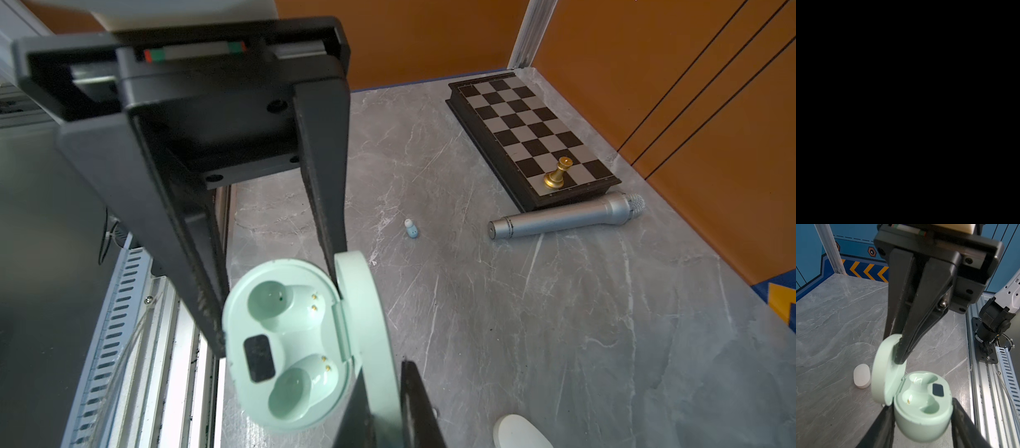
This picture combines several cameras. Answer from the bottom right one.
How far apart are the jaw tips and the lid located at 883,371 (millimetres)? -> 43 mm
